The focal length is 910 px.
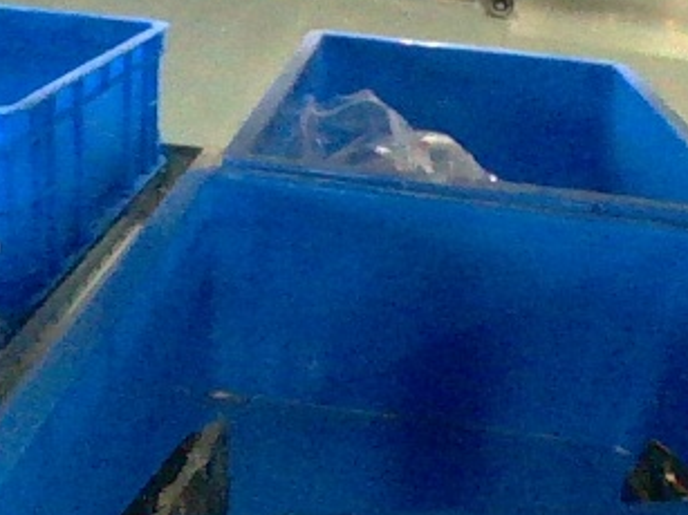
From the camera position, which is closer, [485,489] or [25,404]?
[25,404]

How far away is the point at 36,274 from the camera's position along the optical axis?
71.0cm

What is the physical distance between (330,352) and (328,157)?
234mm

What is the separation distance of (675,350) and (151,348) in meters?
0.303

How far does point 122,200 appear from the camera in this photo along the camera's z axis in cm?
90.6

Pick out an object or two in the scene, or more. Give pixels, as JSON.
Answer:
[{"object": "empty blue bin", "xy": [444, 220]}]

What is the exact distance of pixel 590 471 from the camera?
556 millimetres

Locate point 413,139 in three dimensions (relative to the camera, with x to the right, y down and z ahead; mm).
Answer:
(61, -103, 790)

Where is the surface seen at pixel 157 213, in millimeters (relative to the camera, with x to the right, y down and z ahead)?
(-99, -23, 484)

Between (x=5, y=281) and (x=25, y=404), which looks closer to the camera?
(x=25, y=404)

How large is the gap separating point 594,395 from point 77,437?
34.6 centimetres

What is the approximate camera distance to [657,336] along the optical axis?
0.545 metres

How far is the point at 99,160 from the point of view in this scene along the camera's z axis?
0.830 m

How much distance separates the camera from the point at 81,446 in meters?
0.349

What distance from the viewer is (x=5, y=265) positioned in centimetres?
68.1

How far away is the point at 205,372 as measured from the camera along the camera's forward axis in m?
0.573

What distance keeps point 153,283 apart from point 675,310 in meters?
0.304
